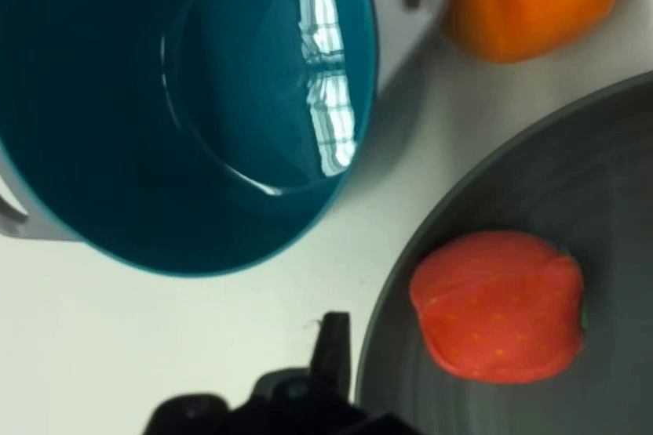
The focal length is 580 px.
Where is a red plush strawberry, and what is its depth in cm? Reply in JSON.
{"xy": [499, 307], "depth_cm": 16.6}
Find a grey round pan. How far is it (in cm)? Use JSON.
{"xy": [618, 389], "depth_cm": 21.4}
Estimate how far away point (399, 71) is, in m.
0.134
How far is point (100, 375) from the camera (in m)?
0.283
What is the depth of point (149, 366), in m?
0.274
